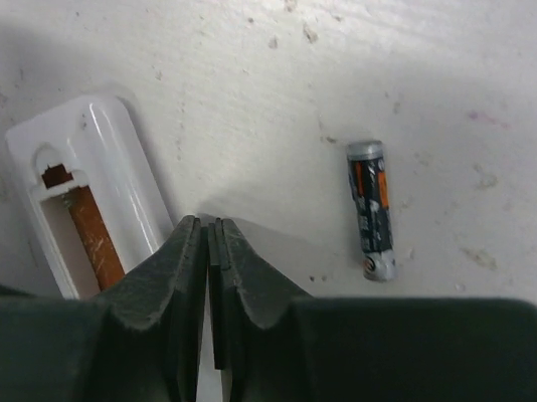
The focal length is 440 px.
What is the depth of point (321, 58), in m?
0.131
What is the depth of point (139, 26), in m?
0.146
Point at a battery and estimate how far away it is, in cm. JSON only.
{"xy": [365, 152], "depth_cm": 12.4}
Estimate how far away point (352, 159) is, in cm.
12.7
